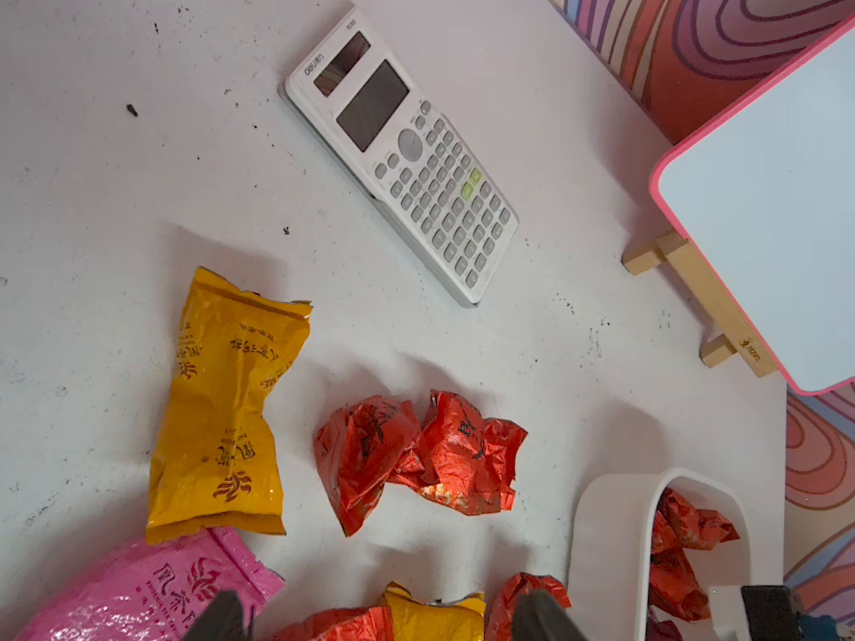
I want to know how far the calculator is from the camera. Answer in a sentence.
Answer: It's about 11.5 inches away.
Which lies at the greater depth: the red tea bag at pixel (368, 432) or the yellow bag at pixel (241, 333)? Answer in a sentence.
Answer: The red tea bag is the farther one.
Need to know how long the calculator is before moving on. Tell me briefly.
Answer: Maybe 6.5 inches.
